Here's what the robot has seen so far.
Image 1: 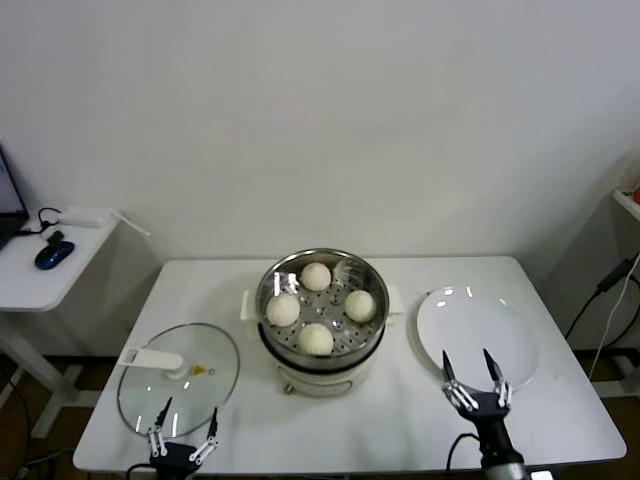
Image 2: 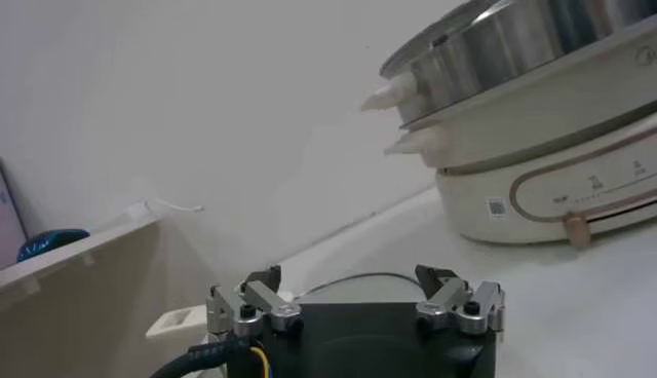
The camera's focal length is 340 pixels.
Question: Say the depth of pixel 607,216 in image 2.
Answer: Estimated at 0.265 meters.

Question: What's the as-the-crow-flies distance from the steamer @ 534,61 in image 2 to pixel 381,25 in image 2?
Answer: About 0.507 meters, straight-line.

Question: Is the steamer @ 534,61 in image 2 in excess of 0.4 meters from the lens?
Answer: nope

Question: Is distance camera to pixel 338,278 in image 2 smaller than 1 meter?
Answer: yep

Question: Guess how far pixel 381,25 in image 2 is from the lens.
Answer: 0.696 meters.

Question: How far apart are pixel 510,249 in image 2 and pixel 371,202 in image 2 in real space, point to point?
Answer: Roughly 0.405 meters.

